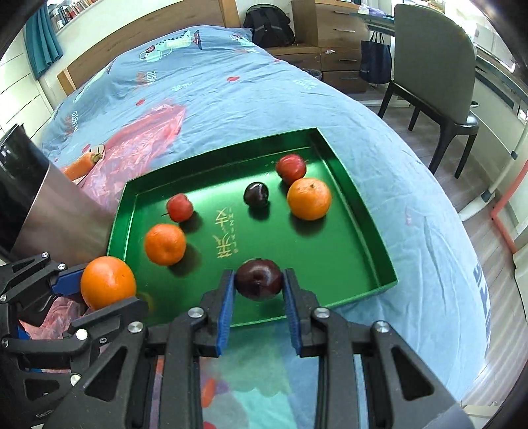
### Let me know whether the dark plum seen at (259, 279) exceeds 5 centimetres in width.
No

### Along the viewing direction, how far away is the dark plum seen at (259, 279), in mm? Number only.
105

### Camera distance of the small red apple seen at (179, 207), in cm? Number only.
21.9

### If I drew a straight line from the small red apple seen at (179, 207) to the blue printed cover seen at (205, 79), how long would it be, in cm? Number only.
58.0

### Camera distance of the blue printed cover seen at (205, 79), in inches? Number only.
21.7

